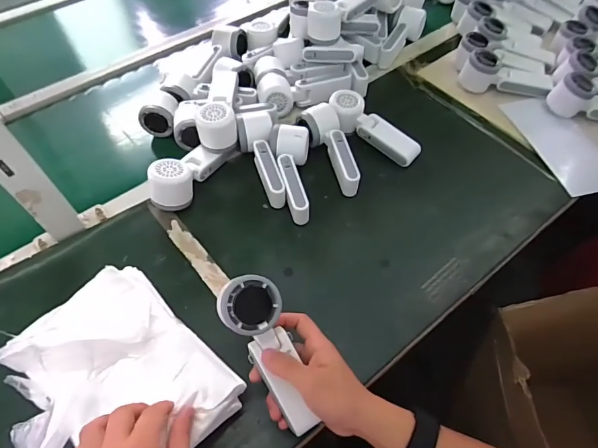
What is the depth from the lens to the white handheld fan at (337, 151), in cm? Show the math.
Opposite edges: (308, 108), (356, 194)
True span across the view ≈ 15.3 cm
Span in pixels = √((356 - 308)² + (194 - 108)²) = 98 px
Focal length ≈ 400 px
Distance = focal length × true span / span in pixels = 400 × 15.3 / 98 = 62.4 cm
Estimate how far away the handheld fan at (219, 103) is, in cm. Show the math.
Opposite edges: (215, 65), (213, 151)
True span across the view ≈ 13.8 cm
Span in pixels = √((215 - 213)² + (151 - 65)²) = 86 px
Distance = focal length × true span / span in pixels = 400 × 13.8 / 86 = 64.2 cm
